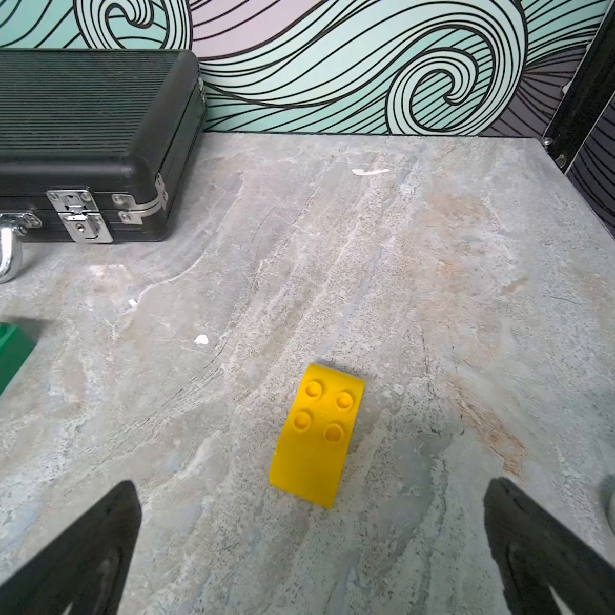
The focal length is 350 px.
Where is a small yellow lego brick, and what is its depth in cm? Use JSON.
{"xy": [315, 438], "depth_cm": 16.6}
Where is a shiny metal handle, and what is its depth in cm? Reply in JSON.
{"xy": [11, 225], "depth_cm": 23.7}
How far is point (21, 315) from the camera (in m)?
0.228
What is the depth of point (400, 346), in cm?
22.0
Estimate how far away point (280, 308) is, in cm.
23.7
